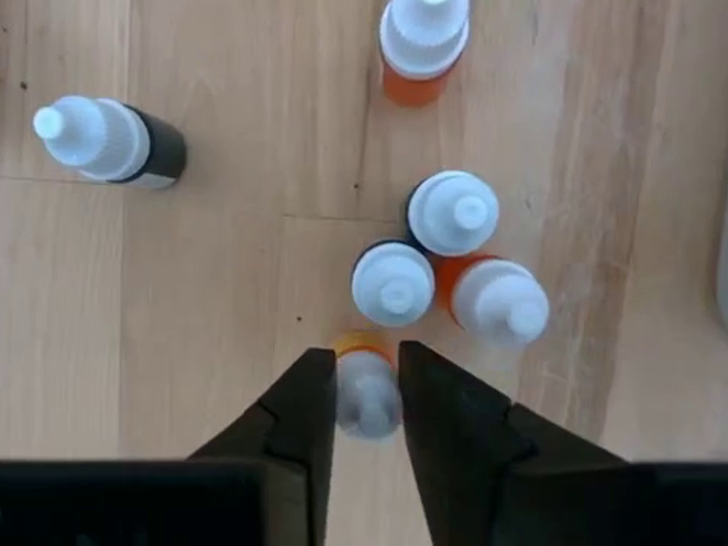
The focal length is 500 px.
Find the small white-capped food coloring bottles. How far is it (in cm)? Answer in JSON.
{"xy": [452, 214], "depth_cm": 9.0}
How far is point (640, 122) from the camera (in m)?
0.125
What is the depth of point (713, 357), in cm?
12.9
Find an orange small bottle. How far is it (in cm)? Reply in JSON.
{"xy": [363, 381], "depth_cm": 9.8}
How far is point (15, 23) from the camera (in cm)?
13.8
